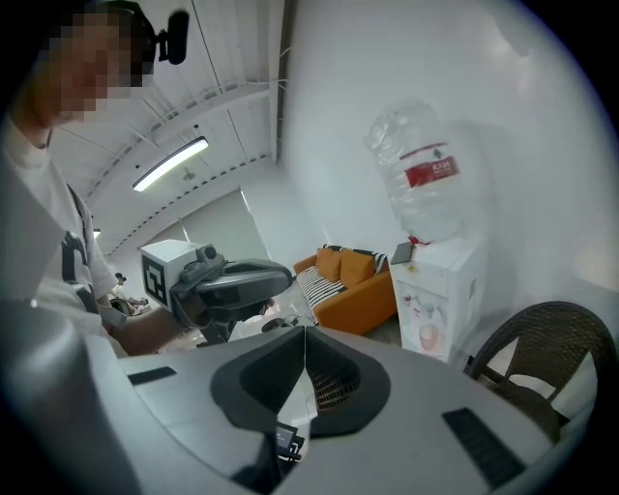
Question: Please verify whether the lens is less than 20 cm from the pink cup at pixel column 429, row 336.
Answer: no

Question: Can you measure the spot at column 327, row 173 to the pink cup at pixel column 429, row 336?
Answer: Straight-line distance, the spot at column 327, row 173 to the pink cup at pixel column 429, row 336: 159 cm.

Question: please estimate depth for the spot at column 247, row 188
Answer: The depth of the spot at column 247, row 188 is 308 cm.

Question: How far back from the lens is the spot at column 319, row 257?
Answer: The spot at column 319, row 257 sits 229 cm from the camera.

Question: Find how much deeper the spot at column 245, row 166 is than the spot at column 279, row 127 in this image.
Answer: The extra depth of the spot at column 245, row 166 over the spot at column 279, row 127 is 99 cm.

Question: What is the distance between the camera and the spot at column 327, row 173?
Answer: In camera coordinates, the spot at column 327, row 173 has a depth of 145 cm.

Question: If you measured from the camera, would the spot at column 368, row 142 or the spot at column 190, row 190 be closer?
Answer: Checking the spot at column 368, row 142 against the spot at column 190, row 190, the one with less depth is the spot at column 368, row 142.

